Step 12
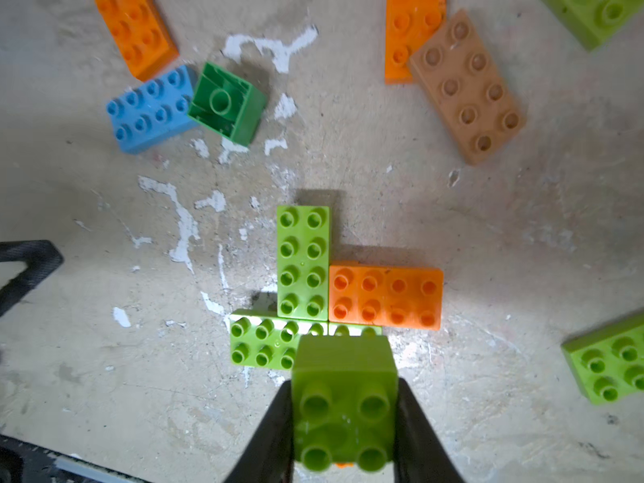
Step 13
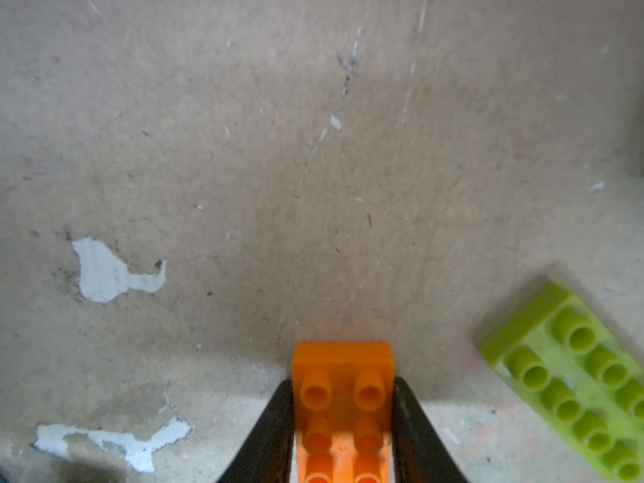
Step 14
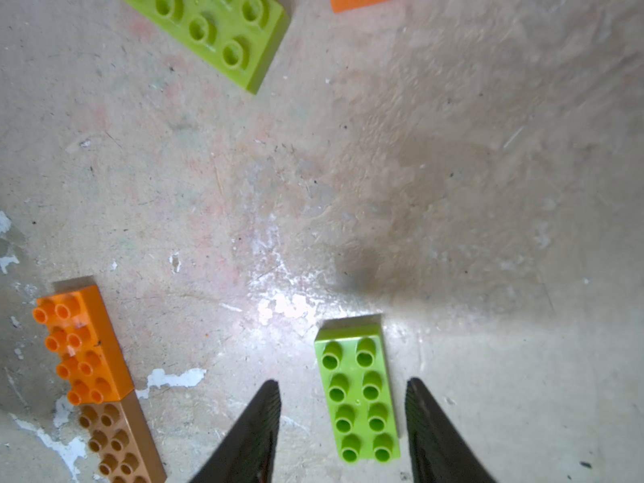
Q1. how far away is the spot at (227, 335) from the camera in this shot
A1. about 0.151 m

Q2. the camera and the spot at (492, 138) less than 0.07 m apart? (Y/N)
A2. N

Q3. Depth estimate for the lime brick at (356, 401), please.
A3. about 0.128 m

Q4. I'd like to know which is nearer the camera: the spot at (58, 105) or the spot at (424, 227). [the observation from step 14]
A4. the spot at (424, 227)

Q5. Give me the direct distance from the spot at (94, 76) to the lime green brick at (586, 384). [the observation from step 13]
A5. about 0.166 m

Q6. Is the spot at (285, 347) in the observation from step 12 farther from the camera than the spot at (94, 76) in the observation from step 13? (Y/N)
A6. Y

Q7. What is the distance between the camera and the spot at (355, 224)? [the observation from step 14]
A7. about 0.122 m

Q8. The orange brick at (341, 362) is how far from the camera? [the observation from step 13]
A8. about 0.083 m

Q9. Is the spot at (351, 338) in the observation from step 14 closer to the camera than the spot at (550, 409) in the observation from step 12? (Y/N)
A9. Y

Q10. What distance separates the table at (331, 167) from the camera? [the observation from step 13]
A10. about 0.079 m

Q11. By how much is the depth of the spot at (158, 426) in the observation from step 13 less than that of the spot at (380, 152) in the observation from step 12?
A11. 0.056 m

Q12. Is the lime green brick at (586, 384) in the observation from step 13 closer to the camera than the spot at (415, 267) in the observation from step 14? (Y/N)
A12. Y

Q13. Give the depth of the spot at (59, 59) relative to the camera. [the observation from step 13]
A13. about 0.079 m

